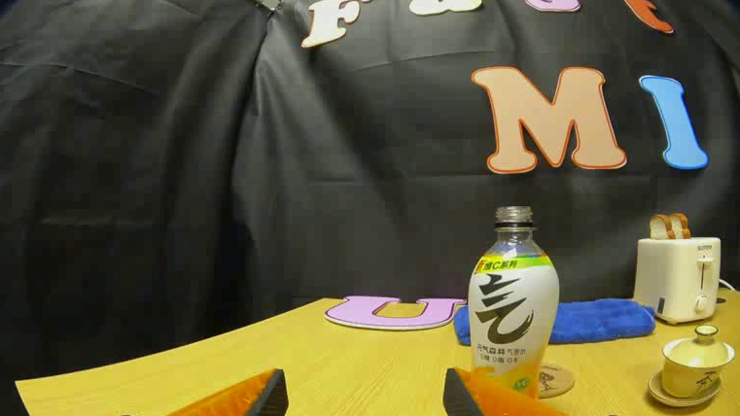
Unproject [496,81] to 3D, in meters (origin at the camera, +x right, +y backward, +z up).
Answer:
(0.337, -0.731, 0.397)

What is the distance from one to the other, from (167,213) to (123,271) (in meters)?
0.22

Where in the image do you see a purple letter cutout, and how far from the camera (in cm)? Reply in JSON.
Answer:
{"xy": [388, 322], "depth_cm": 58.7}

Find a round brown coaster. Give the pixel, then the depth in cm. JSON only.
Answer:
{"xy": [554, 379], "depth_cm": 27.0}

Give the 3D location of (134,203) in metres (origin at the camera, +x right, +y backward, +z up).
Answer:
(-0.602, -0.635, 0.030)

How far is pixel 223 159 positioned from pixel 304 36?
0.64 meters

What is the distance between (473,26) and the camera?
771mm

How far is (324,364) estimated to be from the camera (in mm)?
378

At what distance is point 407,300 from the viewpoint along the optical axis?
32.72 inches

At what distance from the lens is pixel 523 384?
159 millimetres

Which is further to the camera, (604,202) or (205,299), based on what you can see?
(205,299)

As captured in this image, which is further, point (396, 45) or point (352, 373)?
point (396, 45)

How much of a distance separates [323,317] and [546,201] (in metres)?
0.63

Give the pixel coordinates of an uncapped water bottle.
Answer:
[513, 305]

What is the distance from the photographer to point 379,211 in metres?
0.88

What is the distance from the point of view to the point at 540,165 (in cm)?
69.2

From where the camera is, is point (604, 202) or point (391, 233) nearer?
point (604, 202)

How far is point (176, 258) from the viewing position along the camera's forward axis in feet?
2.40

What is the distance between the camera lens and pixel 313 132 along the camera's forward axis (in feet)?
3.17

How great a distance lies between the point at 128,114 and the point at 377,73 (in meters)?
0.74
